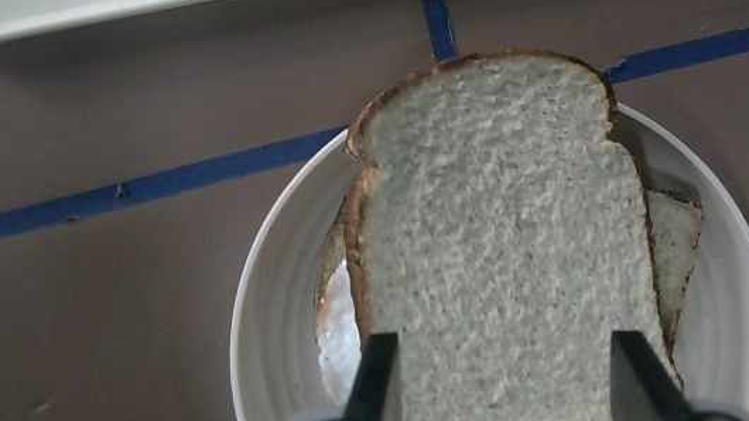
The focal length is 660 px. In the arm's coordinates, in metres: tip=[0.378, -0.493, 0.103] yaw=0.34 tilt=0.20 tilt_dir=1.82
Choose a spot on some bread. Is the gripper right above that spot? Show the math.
Bread: pixel (478, 257)
Spot straight below the gripper: (488, 321)
Error right in the picture: about -0.003 m
Error up in the picture: about 0.021 m
Picture right, in the arm's axes = (cos(yaw), sin(yaw)) = (cos(0.34), sin(0.34)) = (0.943, 0.333)
Picture up, in the arm's axes = (-sin(yaw), cos(yaw)) = (-0.333, 0.943)
Move = error right * picture right + error up * picture up = -0.003 * (0.943, 0.333) + 0.021 * (-0.333, 0.943) = (-0.010, 0.019) m
New position = tip + move = (0.378, -0.493) + (-0.010, 0.019) = (0.368, -0.474) m
Length of the move = sqrt((-0.010)^2 + 0.019^2) = 0.021 m
Lined up (within 0.02 m)? 0.021 >= 0.02, so no
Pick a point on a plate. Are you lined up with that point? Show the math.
Plate: pixel (727, 349)
Spot straight below the gripper: (488, 321)
Error right in the picture: about 0.094 m
Error up in the picture: about -0.019 m
Picture right, in the arm's axes = (cos(yaw), sin(yaw)) = (cos(0.34), sin(0.34)) = (0.943, 0.333)
Picture up, in the arm's axes = (-sin(yaw), cos(yaw)) = (-0.333, 0.943)
Move = error right * picture right + error up * picture up = 0.094 * (0.943, 0.333) + (-0.019) * (-0.333, 0.943) = (0.095, 0.013) m
New position = tip + move = (0.378, -0.493) + (0.095, 0.013) = (0.473, -0.480) m
Length of the move = sqrt(0.095^2 + 0.013^2) = 0.096 m
Lined up (within 0.02 m)? 0.096 >= 0.02, so no
